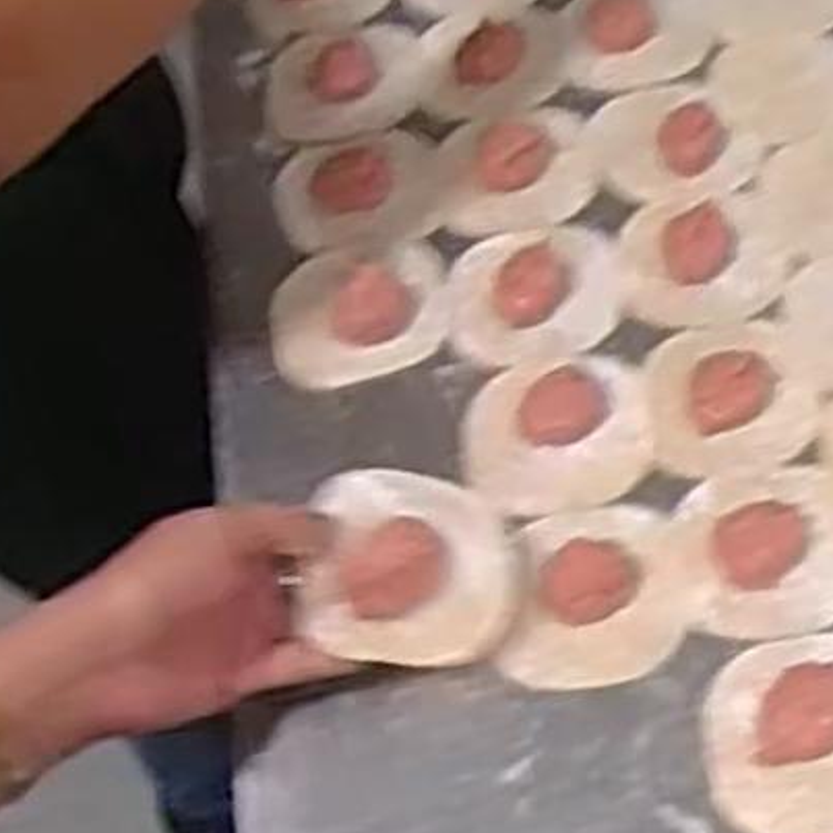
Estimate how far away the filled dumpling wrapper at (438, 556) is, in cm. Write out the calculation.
Endpoints: (297, 588), (518, 587)
Actual size ≈ 8.5 cm
Size in the image = √((518 - 297)² + (588 - 587)²) = 221 px
Focal length ≈ 1600 px
Depth = focal length × actual size / size in the image = 1600 × 8.5 / 221 = 61.5 cm
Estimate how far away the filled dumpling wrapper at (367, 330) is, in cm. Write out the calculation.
Endpoints: (268, 316), (446, 316)
Actual size ≈ 8.3 cm
Size in the image = 446 - 268 = 178 px
Depth = focal length × actual size / size in the image = 1600 × 8.3 / 178 = 74.6 cm
